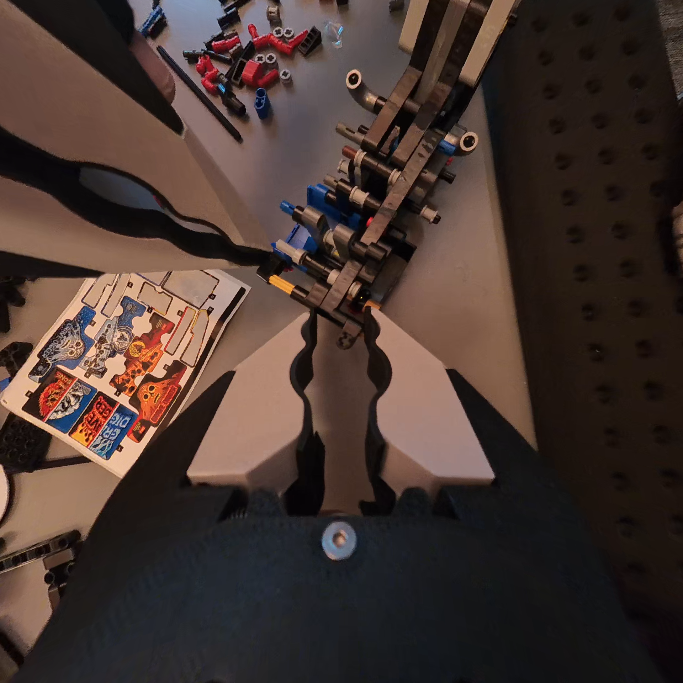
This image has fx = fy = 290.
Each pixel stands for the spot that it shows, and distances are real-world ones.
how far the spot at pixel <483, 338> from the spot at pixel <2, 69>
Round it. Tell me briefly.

Somewhere around 20 cm.

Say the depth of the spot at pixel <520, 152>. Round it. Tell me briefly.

Roughly 17 cm.

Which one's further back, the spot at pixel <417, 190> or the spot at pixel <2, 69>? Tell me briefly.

The more distant is the spot at pixel <417, 190>.

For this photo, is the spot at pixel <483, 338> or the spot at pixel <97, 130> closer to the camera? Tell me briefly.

Going with the spot at pixel <97, 130>.

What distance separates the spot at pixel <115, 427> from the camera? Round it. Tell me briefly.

About 18 cm from the camera.

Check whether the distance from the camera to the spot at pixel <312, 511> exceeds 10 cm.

yes

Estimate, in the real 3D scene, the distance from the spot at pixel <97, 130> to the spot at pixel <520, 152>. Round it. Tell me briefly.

It's about 20 cm.

